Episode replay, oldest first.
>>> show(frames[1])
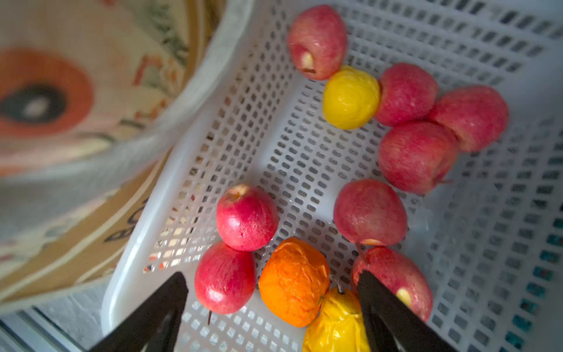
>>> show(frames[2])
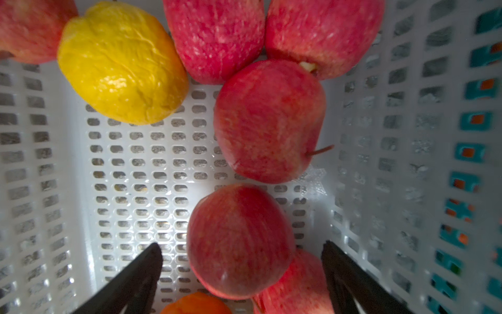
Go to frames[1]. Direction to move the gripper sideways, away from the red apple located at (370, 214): left.
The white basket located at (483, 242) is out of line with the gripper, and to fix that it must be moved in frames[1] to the left.
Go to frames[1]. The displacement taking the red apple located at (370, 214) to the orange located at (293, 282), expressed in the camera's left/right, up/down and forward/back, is 62 mm to the left, 53 mm down and 2 mm forward.
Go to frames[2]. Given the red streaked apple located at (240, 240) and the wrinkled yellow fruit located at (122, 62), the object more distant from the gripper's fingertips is the wrinkled yellow fruit.
